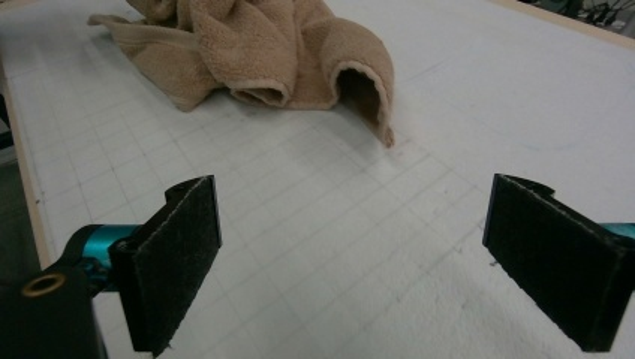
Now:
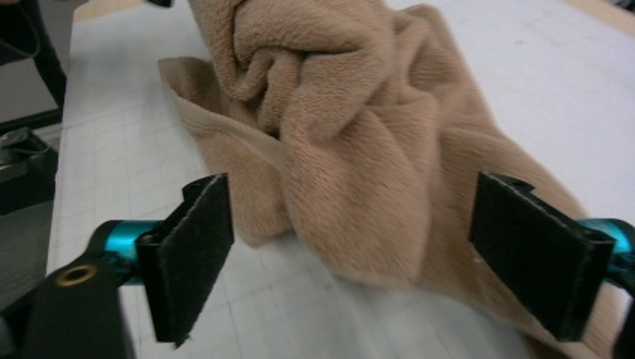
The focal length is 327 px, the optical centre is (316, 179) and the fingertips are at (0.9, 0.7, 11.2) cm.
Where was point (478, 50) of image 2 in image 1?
out of view
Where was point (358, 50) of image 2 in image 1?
out of view
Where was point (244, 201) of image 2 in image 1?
[175, 73]
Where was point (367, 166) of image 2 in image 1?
[249, 29]
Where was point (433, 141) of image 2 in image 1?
[292, 21]
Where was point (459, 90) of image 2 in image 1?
[309, 0]
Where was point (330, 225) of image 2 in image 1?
[231, 59]
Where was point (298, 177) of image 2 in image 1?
[206, 34]
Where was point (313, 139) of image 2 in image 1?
[212, 15]
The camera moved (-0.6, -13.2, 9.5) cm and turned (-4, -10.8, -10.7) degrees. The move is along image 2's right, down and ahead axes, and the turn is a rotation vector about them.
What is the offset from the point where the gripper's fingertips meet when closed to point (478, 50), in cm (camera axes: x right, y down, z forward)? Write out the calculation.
Same point in image 1: out of view, so can't triangulate
Depth by eye ≈ 29.8 cm
Right of the camera ≈ 14.9 cm
Down from the camera ≈ -11.9 cm
Offset = (right, down, depth) − fingertips = (14.9, -11.9, 29.8) − (0.9, 0.7, 11.2) = (14.0, -12.6, 18.6) cm
Is that point where the fingertips would close? no
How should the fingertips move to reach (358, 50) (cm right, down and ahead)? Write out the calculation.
Same point in image 1: out of view, so can't triangulate
Depth by eye ≈ 16.6 cm
Right of the camera = (x − centre x) × depth ÷ focal length = (358 − 316) × 16.6 ÷ 327 = 2.1 cm
Down from the camera = (y − centre y) × depth ÷ focal length = (50 − 179) × 16.6 ÷ 327 = -6.5 cm
Offset = (right, down, depth) − fingertips = (2.1, -6.5, 16.6) − (0.9, 0.7, 11.2) = (1.2, -7.2, 5.4) cm
Is that point where the fingertips would close? no
